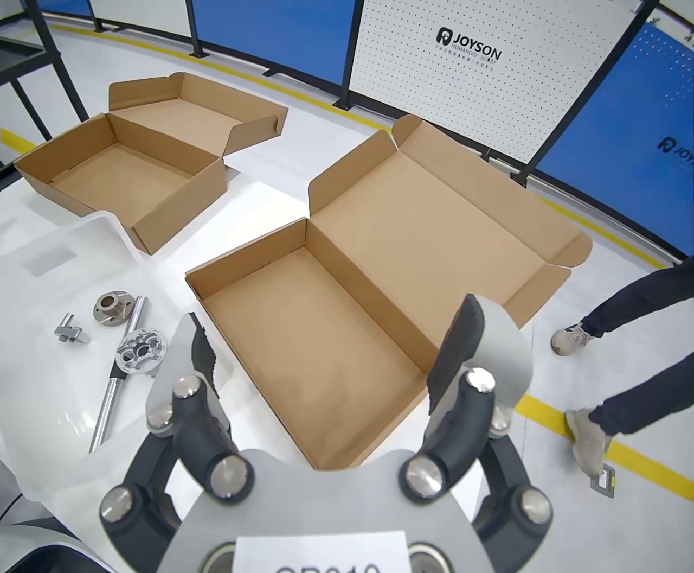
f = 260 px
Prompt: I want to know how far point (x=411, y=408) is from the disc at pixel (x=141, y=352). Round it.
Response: Straight line: 35 cm.

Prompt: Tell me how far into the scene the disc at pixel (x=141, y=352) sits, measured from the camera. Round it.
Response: It's about 33 cm away.

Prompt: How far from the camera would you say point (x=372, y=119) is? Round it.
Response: 192 cm.

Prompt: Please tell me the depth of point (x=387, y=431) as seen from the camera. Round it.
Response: Approximately 28 cm.

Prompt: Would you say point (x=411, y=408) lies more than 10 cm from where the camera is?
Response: yes

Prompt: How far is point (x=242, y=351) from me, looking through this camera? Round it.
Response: I'd estimate 37 cm.

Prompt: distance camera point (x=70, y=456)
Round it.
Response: Roughly 27 cm.

